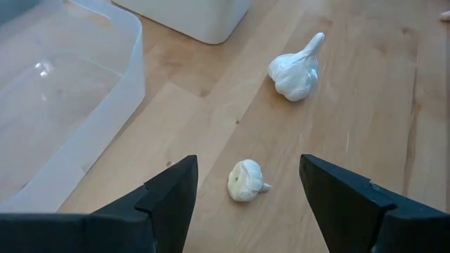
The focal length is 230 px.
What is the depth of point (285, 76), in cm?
25.1
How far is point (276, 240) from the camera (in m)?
0.20
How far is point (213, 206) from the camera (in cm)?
20.3
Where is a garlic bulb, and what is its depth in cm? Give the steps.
Location: (247, 185)
Edges: (235, 164), (254, 197)
Apparent size = √((254 − 235)² + (197 − 164)²) = 38 px
Physical size ≈ 3.2 cm
Distance = focal length × physical size / apparent size = 230 × 3.2 / 38 = 19.4 cm
